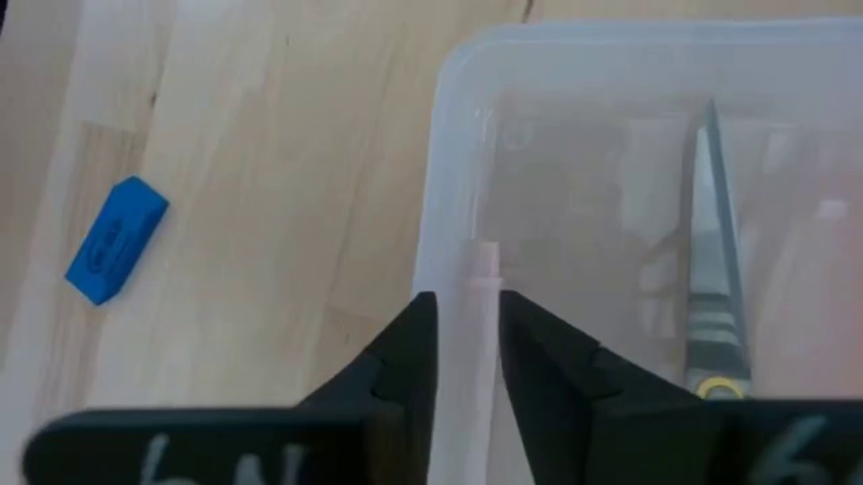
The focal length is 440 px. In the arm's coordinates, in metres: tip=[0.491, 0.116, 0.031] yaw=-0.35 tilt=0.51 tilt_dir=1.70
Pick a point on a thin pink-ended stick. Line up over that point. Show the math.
Thin pink-ended stick: pixel (482, 270)
Spot straight below the gripper: (482, 310)
Offset right in the image ≈ 0.000 m
Offset up in the image ≈ 0.012 m
Image right, in the arm's axes = (cos(yaw), sin(yaw)) = (cos(-0.35), sin(-0.35)) = (0.939, -0.343)
Image up, in the arm's axes = (-sin(yaw), cos(yaw)) = (0.343, 0.939)
Move = offset right × image right + offset up × image up = 0.000 × (0.939, -0.343) + 0.012 × (0.343, 0.939) = (0.004, 0.011) m
Goal = tip + move = (0.491, 0.116) + (0.004, 0.011) = (0.495, 0.127) m
Distance to move = √(0.004² + 0.011²) = 0.012 m
Lined up before moving (within 0.02 m)? 0.012 < 0.02, so yes
